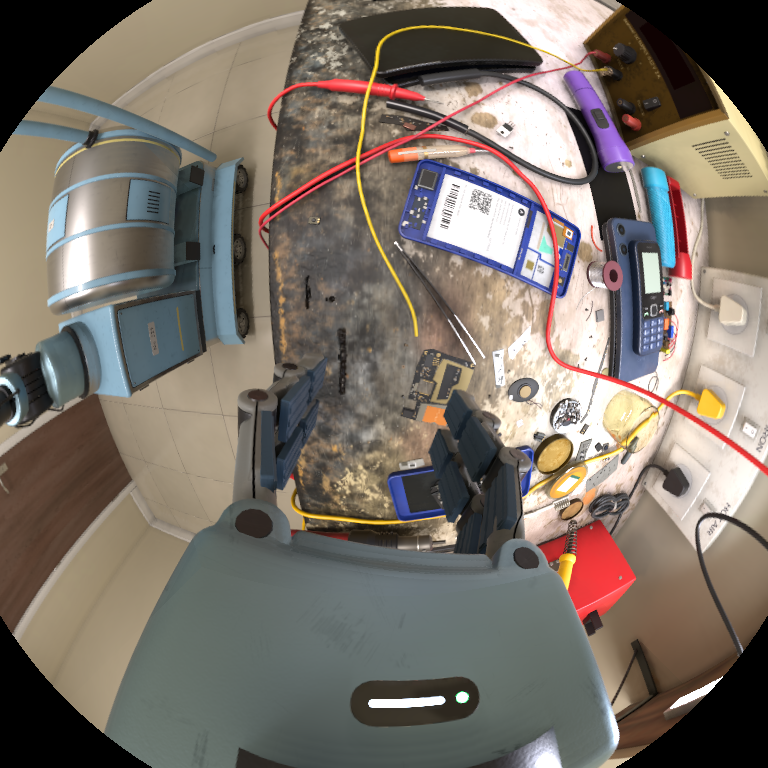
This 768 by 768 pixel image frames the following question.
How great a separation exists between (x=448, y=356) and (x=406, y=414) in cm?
6.4

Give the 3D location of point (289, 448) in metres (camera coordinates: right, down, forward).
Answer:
(-0.042, 0.028, 0.112)

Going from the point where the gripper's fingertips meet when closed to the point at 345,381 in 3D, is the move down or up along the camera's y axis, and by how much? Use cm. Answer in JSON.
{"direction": "up", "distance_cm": 2.3}

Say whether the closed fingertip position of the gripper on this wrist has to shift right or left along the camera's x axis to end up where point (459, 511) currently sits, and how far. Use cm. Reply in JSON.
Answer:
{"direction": "right", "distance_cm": 3.7}

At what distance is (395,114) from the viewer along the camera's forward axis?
5.72 inches

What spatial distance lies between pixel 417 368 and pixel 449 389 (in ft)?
0.113

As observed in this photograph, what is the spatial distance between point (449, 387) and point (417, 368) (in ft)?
0.110

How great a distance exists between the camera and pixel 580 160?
0.471 ft

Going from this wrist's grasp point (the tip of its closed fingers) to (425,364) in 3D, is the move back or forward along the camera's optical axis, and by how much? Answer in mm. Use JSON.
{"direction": "forward", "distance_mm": 76}

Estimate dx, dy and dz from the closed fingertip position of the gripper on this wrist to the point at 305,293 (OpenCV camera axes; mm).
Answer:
(-63, -95, 59)

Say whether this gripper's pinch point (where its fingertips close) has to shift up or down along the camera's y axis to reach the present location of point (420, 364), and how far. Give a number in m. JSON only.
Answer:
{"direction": "up", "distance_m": 0.037}

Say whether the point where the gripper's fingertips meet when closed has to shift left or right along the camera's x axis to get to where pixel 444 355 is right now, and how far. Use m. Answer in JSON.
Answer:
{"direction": "right", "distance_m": 0.052}

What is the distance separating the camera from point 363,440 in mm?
255

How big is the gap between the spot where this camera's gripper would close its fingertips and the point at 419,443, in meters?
0.119

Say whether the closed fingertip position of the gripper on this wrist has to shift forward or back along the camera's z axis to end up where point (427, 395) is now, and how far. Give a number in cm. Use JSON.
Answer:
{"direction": "forward", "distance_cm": 8.7}

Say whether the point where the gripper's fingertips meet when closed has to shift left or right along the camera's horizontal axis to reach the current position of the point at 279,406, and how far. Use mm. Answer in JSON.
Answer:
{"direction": "left", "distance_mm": 41}

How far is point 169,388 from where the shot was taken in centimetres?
110.1

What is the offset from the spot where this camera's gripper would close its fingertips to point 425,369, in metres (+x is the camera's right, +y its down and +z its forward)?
(0.036, -0.033, 0.078)

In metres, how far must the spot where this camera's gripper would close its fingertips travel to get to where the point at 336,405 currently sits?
0.104

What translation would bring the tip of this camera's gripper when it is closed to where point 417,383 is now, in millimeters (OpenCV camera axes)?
(30, -21, 83)
